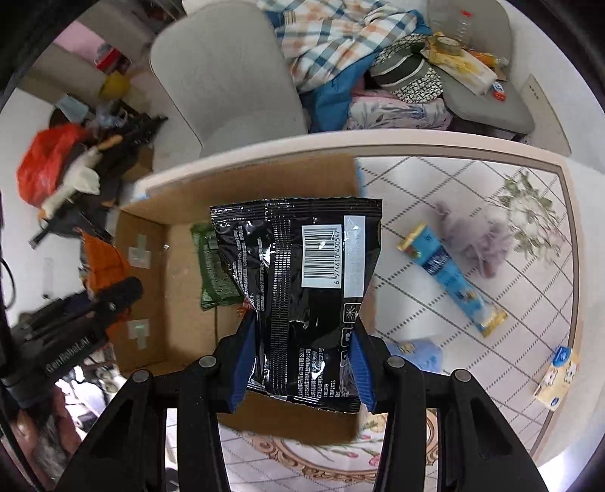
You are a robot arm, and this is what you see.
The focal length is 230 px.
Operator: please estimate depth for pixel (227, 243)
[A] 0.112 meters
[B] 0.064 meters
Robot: A
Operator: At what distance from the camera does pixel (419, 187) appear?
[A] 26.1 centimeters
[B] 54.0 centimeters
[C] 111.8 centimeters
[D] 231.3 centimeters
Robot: A
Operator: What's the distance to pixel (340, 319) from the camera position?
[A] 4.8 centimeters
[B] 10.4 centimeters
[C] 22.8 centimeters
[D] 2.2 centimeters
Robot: B
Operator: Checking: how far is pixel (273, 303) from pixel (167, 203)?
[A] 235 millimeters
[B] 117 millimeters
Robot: A
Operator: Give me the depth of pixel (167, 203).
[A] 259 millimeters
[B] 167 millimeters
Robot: A
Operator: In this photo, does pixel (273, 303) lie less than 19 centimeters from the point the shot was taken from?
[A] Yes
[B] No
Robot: A
